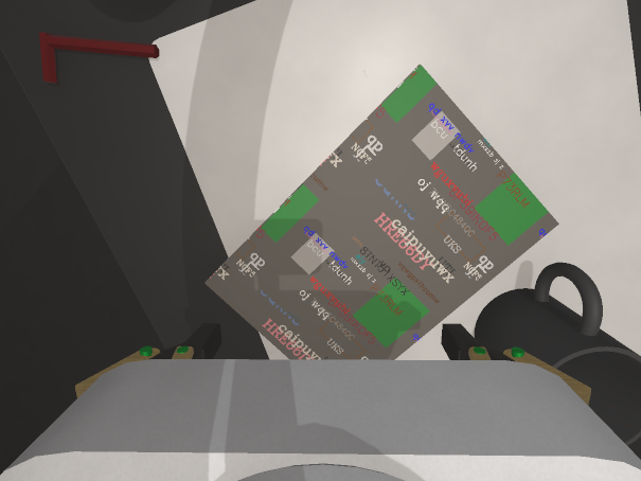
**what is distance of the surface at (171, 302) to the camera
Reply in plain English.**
As far as I can tell, the surface at (171, 302) is 30.9 centimetres from the camera.

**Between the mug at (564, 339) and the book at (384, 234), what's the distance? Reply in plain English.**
The direct distance between the mug at (564, 339) and the book at (384, 234) works out to 13.4 centimetres.

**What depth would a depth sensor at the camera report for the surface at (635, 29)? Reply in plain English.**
From the lens, the surface at (635, 29) is about 24.1 centimetres away.

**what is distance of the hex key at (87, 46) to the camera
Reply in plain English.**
From the lens, the hex key at (87, 46) is about 25.4 centimetres away.

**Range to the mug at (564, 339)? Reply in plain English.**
Measured from the camera, the mug at (564, 339) is 21.7 centimetres away.

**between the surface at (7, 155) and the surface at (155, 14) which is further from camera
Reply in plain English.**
Of the surface at (7, 155) and the surface at (155, 14), the more remote from the camera is the surface at (7, 155).

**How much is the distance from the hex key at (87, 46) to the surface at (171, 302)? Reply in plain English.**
Between the hex key at (87, 46) and the surface at (171, 302), the distance is 20.6 centimetres.

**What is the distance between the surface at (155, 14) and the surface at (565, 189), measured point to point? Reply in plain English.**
The actual distance between the surface at (155, 14) and the surface at (565, 189) is close to 33.5 centimetres.

